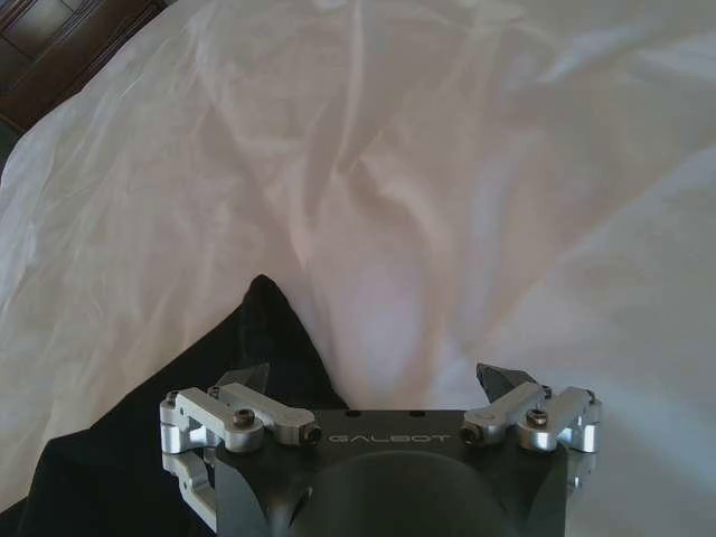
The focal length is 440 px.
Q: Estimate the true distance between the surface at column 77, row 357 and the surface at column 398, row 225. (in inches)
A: The Euclidean distance from the surface at column 77, row 357 to the surface at column 398, row 225 measures 14.2 in.
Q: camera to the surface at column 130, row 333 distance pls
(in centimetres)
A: In this image, the depth of the surface at column 130, row 333 is roughly 41.2 cm.
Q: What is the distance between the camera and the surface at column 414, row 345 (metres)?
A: The z-distance from the camera to the surface at column 414, row 345 is 0.245 m.
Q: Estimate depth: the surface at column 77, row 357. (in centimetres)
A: Looking through the camera, the surface at column 77, row 357 is about 43.7 cm away.
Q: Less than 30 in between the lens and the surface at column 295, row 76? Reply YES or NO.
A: YES.
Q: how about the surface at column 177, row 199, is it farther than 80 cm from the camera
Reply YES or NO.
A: NO.
